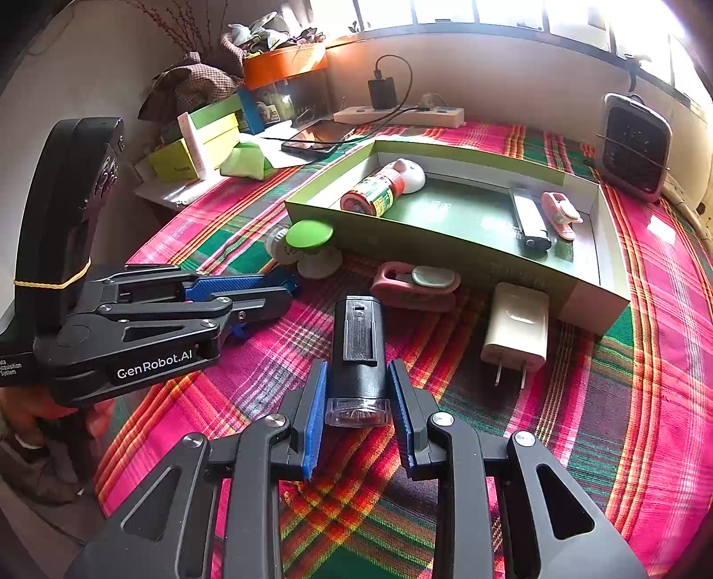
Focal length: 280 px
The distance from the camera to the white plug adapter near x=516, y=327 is 11.4 cm.
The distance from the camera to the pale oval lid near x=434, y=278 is 14.0 cm.
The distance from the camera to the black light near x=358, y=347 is 11.8 cm.
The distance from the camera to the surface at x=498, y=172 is 21.4 cm.
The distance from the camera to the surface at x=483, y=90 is 38.1 cm.
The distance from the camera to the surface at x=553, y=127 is 34.3 cm.
